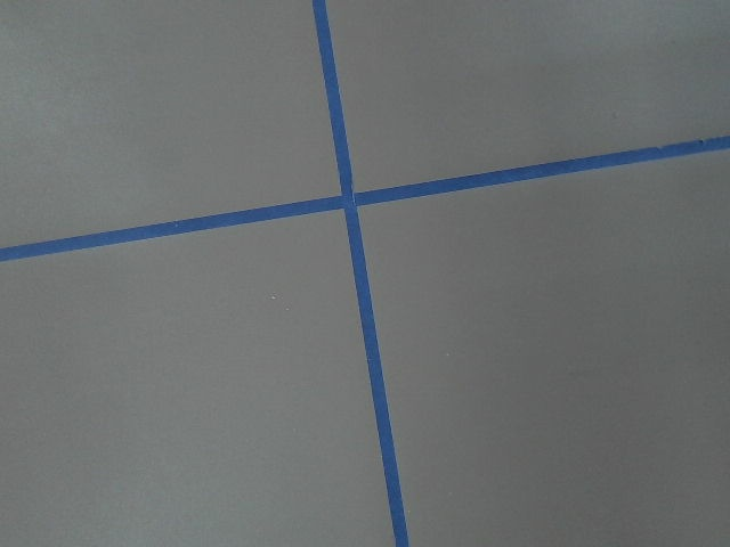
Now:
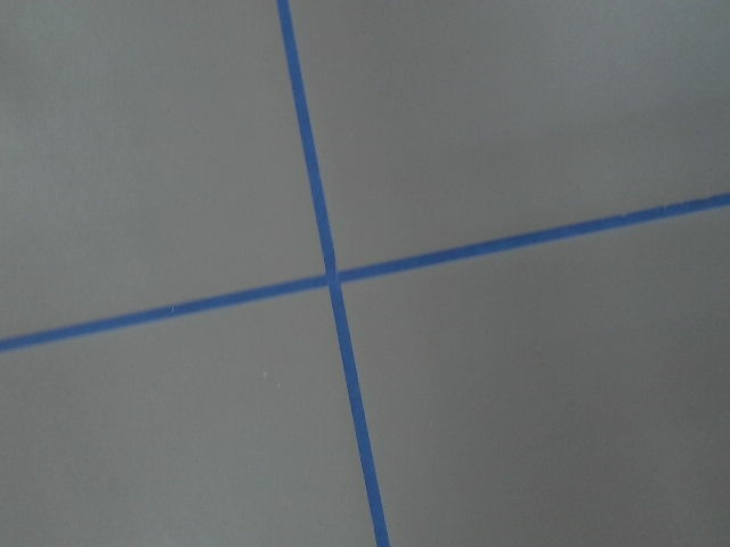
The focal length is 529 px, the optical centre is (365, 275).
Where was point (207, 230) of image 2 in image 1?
[216, 142]
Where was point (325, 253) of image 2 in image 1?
[343, 172]
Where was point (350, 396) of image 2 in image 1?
[363, 323]
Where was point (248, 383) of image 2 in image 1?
[255, 306]
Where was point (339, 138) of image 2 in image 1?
[362, 48]
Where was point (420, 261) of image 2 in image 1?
[443, 185]
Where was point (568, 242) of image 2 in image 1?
[600, 172]
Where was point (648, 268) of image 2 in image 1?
[681, 204]
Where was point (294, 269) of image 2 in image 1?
[309, 188]
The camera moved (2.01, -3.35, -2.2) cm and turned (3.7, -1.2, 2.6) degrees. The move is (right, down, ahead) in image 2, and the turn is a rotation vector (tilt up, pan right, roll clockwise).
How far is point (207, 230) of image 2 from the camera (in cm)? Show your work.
Same point in image 1: (216, 142)
Lens distortion: small
Corrected for the turn = (216, 142) rotated by (-3.7, 1.2, -2.6) degrees = (225, 185)
Shift in y = 185 - 230 = -45 px
Pixels from centre = 185 - 275 = -90 px
Depth = (focal length * move down - pixels from centre * move ahead) / shift = (529 * (-3.35) - (-90) * (-2.2)) / (-45) = (-1772.15 - 198) / (-45) = -1970.15 / (-45) = 43.8 cm
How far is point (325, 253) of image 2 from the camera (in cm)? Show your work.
Same point in image 1: (343, 172)
Lens distortion: small
Corrected for the turn = (343, 172) rotated by (-3.7, 1.2, -2.6) degrees = (350, 208)
Shift in y = 208 - 253 = -45 px
Pixels from centre = 208 - 275 = -67 px
Depth = (focal length * move down - pixels from centre * move ahead) / shift = (529 * (-3.35) - (-67) * (-2.2)) / (-45) = (-1772.15 - 147.4) / (-45) = -1919.55 / (-45) = 42.7 cm
